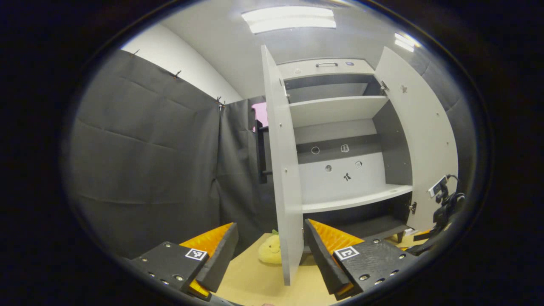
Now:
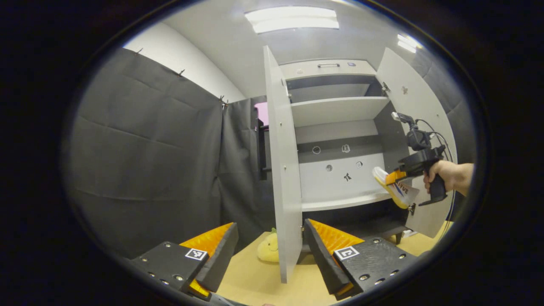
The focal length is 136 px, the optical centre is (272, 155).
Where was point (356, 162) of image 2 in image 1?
[355, 162]
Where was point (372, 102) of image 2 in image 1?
[371, 101]
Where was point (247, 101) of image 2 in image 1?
[244, 102]
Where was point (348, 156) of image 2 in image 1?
[347, 156]
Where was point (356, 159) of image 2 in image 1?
[355, 159]
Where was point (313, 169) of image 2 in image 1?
[312, 170]
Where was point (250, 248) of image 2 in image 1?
[251, 250]
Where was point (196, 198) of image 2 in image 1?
[195, 201]
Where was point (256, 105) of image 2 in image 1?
[253, 106]
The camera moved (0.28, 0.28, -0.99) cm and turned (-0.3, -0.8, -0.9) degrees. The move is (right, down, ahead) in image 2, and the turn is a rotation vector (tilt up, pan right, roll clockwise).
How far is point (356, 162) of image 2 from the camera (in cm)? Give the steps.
In image 1: (355, 162)
Lens distortion: too large to triangulate
Depth ≈ 62.4 cm
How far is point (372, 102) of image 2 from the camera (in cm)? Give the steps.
In image 1: (371, 101)
Lens distortion: too large to triangulate
Depth ≈ 49.8 cm
